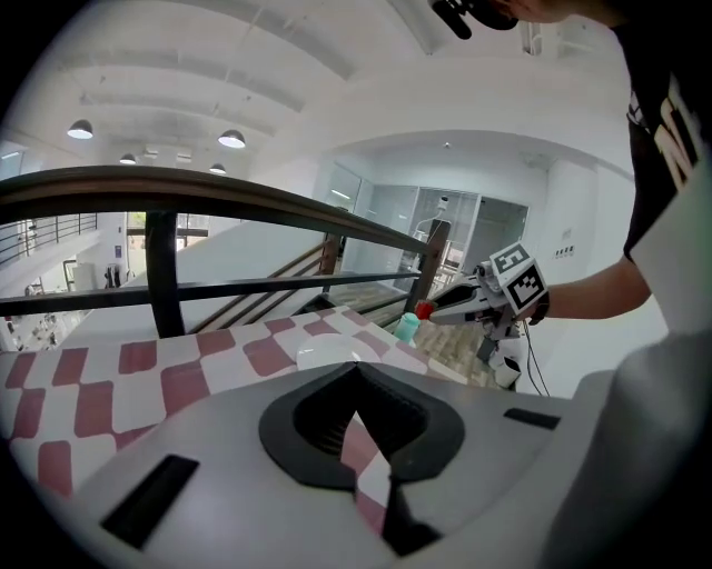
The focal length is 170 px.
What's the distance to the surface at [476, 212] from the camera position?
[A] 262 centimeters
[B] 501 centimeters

A

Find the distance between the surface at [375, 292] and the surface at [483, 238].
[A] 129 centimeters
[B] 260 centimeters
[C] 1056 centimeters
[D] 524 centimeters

B

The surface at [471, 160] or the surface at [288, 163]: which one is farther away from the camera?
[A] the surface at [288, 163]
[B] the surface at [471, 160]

A

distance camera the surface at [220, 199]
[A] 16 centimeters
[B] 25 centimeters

B

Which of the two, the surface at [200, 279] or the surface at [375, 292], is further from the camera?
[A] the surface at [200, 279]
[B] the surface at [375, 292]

B

